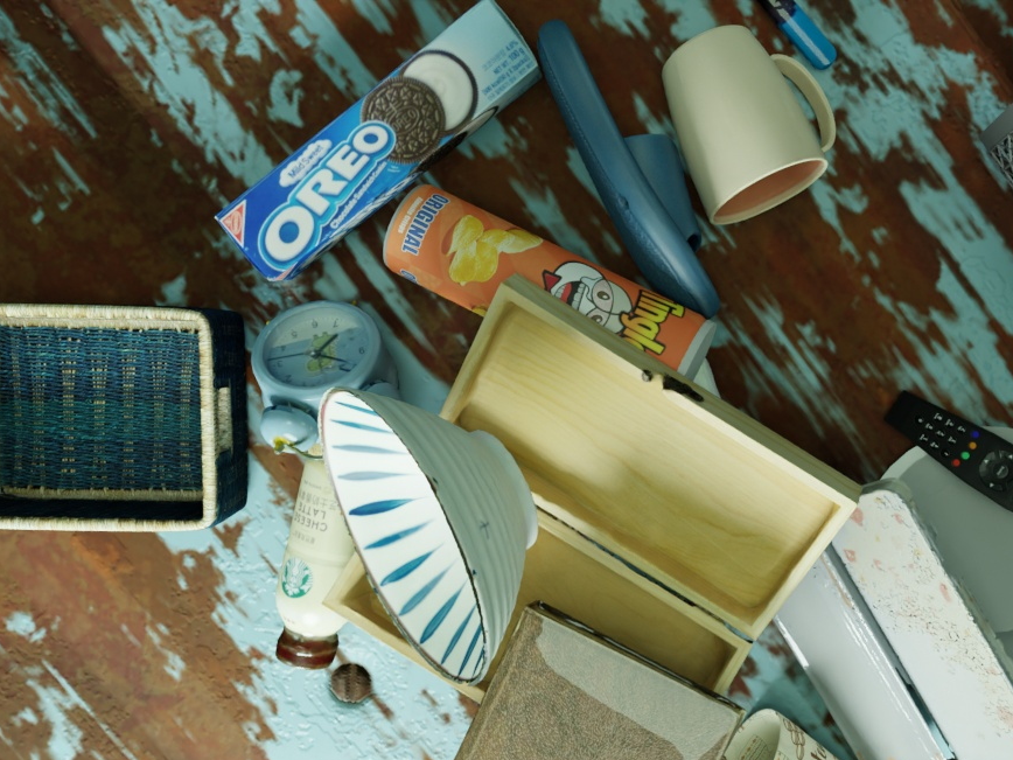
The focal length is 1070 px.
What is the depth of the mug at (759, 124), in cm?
69.3
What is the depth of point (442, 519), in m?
0.56
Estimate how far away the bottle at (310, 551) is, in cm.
73.0
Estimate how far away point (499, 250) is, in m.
0.66
